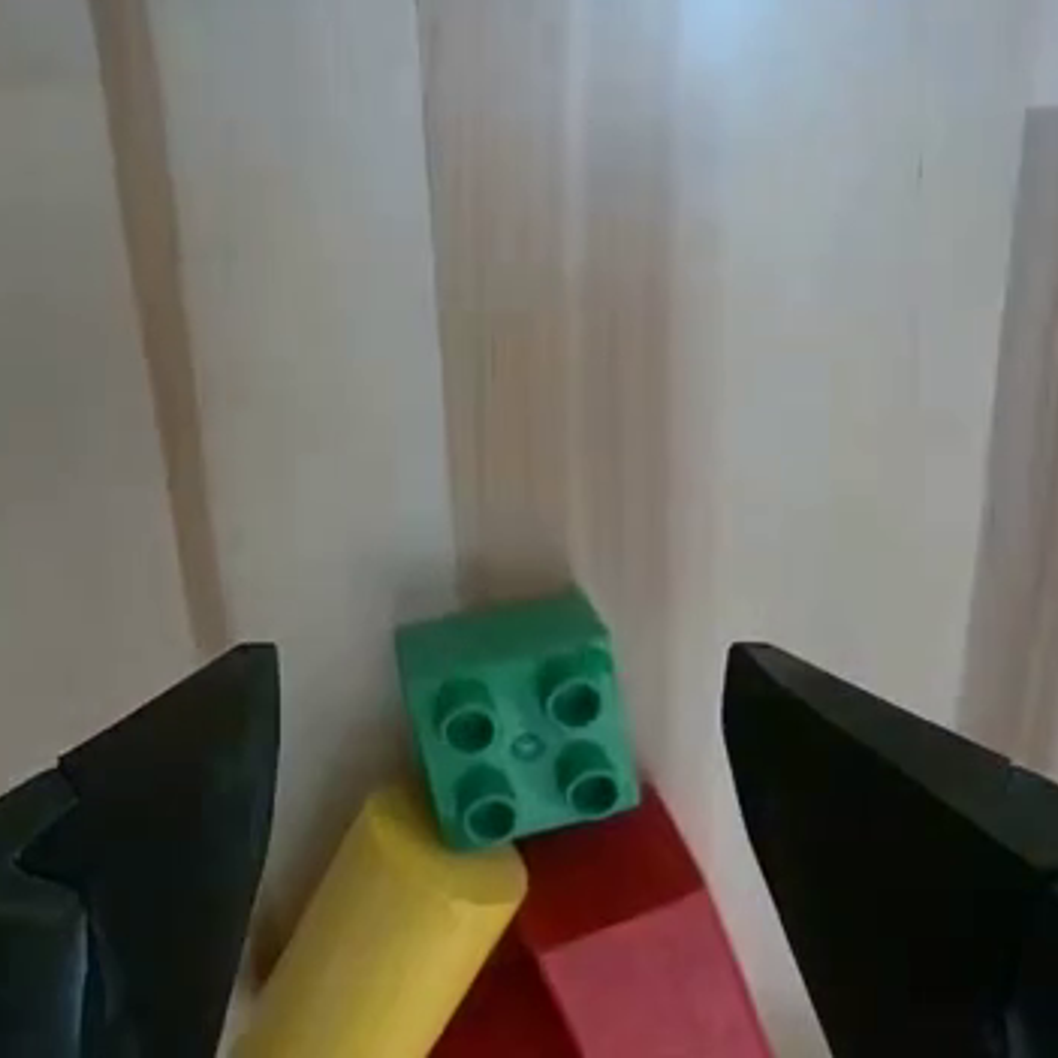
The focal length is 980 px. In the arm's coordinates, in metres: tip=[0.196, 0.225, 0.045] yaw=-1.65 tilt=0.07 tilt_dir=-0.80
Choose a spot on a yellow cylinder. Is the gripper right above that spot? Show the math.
Yellow cylinder: at (381, 923)
Going straight down, the gripper lands at: (461, 542)
Gap right in the picture ~ -0.013 m
Gap up in the picture ~ -0.058 m
Picture right, in the arm's axes = (cos(yaw), sin(yaw)) = (cos(-1.65), sin(-1.65)) = (-0.079, -0.997)
Picture up, in the arm's axes = (-sin(yaw), cos(yaw)) = (0.997, -0.079)
Move = gap right * picture right + gap up * picture up = -0.013 * (-0.079, -0.997) + (-0.058) * (0.997, -0.079) = (-0.057, 0.018) m
New position = tip + move = (0.196, 0.225) + (-0.057, 0.018) = (0.139, 0.243) m
Distance to move = sqrt((-0.057)**2 + 0.018**2) = 0.060 m
Lined up (within 0.02 m)? 0.060 >= 0.02, so no
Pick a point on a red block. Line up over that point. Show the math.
Red block: at (637, 938)
Going straight down, the gripper lands at: (461, 542)
Gap right in the picture ~ 0.027 m
Gap up in the picture ~ -0.060 m
Picture right, in the arm's axes = (cos(yaw), sin(yaw)) = (cos(-1.65), sin(-1.65)) = (-0.079, -0.997)
Picture up, in the arm's axes = (-sin(yaw), cos(yaw)) = (0.997, -0.079)
Move = gap right * picture right + gap up * picture up = 0.027 * (-0.079, -0.997) + (-0.060) * (0.997, -0.079) = (-0.062, -0.022) m
New position = tip + move = (0.196, 0.225) + (-0.062, -0.022) = (0.134, 0.203) m
Distance to move = sqrt((-0.062)**2 + (-0.022)**2) = 0.066 m
Lined up before the move (within 0.02 m)? 0.066 >= 0.02, so no
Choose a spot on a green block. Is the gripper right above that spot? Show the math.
Green block: at (510, 712)
Going straight down, the gripper lands at: (461, 542)
Gap right in the picture ~ 0.007 m
Gap up in the picture ~ -0.023 m
Picture right, in the arm's axes = (cos(yaw), sin(yaw)) = (cos(-1.65), sin(-1.65)) = (-0.079, -0.997)
Picture up, in the arm's axes = (-sin(yaw), cos(yaw)) = (0.997, -0.079)
Move = gap right * picture right + gap up * picture up = 0.007 * (-0.079, -0.997) + (-0.023) * (0.997, -0.079) = (-0.023, -0.005) m
New position = tip + move = (0.196, 0.225) + (-0.023, -0.005) = (0.173, 0.220) m
Distance to move = sqrt((-0.023)**2 + (-0.005)**2) = 0.024 m
Lined up (within 0.02 m)? 0.024 >= 0.02, so no
